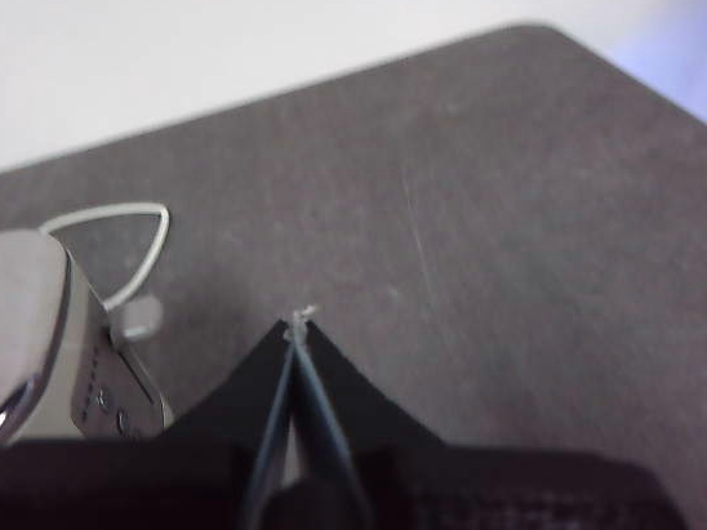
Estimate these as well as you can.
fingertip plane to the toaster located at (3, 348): 10.0 cm.
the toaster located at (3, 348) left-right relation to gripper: Left.
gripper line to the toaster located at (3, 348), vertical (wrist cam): Down: 7.2 cm.
